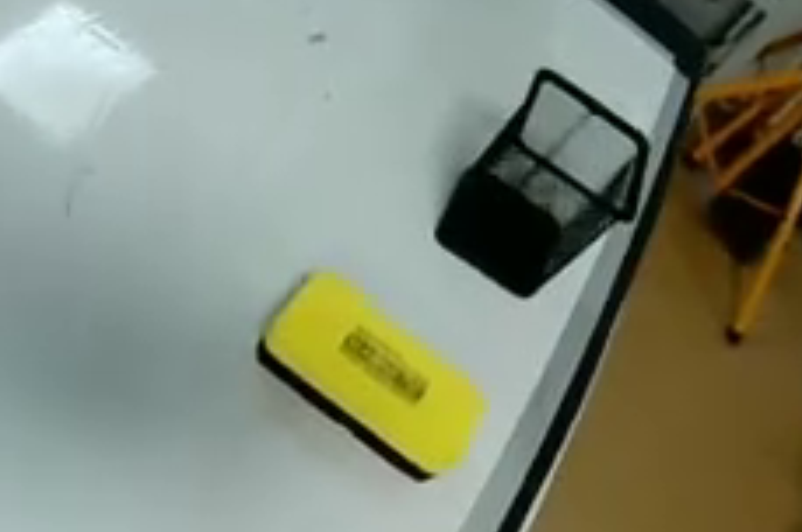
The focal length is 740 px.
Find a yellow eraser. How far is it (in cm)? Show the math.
Position in the image: (337, 351)
Edges: (284, 306), (467, 447)
Size in the image = sqrt((467 - 284)^2 + (447 - 306)^2) = 231 px
Physical size ≈ 11.1 cm
Depth = focal length * physical size / size in the image = 740 * 11.1 / 231 = 35.6 cm
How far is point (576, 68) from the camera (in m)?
0.572
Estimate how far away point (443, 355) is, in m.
0.397
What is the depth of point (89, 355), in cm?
33.4
